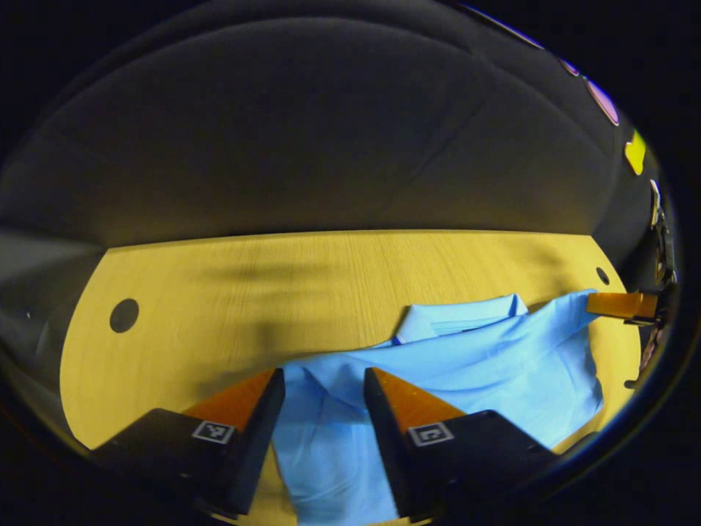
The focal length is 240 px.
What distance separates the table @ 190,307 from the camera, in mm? 216 millimetres
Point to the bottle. Not in frame
